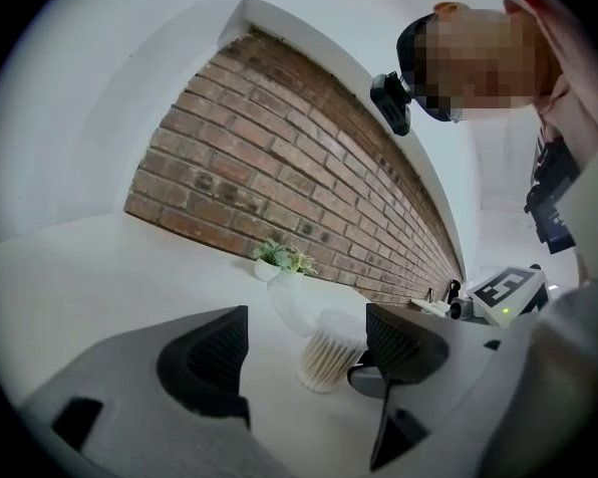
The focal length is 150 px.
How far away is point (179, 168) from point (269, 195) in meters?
0.25

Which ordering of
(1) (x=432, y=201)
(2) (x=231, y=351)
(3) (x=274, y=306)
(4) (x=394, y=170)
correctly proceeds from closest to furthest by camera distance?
(2) (x=231, y=351) < (3) (x=274, y=306) < (4) (x=394, y=170) < (1) (x=432, y=201)

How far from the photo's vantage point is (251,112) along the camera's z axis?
331mm

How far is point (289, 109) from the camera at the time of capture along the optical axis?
0.37 m

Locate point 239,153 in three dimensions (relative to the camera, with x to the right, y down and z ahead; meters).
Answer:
(-0.158, -0.223, 0.348)

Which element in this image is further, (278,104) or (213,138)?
(278,104)

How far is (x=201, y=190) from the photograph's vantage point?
1.091ft

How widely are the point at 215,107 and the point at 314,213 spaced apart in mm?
421

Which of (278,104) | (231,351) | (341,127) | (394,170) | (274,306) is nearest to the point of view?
(231,351)

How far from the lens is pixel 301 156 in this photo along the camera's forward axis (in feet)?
1.37

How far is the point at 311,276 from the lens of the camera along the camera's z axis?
52.2 centimetres

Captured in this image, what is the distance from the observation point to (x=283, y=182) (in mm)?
415

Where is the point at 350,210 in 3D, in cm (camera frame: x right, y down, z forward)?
(19.2, -10.6, 53.6)

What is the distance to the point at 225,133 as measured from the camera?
12.63 inches

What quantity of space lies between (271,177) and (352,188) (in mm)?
303

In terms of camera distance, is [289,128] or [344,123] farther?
[344,123]

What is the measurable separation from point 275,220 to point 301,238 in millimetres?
103

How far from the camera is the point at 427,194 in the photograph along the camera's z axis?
0.76 m

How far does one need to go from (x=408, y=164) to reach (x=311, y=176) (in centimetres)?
59.6

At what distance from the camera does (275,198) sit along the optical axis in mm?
415

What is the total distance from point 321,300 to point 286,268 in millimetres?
135

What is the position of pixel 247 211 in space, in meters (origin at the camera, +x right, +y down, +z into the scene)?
(-0.139, -0.073, 0.392)

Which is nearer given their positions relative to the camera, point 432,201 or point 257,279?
point 257,279
